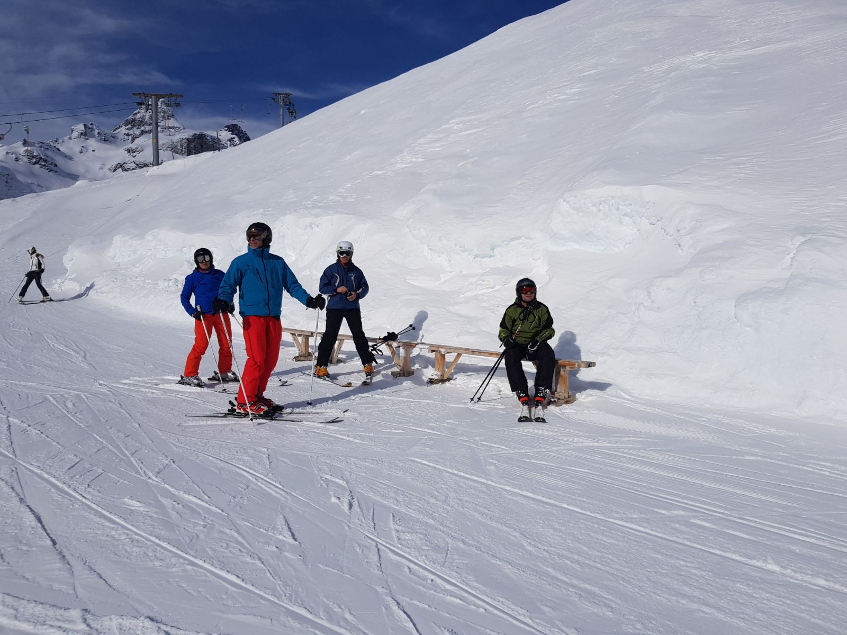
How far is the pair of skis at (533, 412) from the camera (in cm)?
600.0
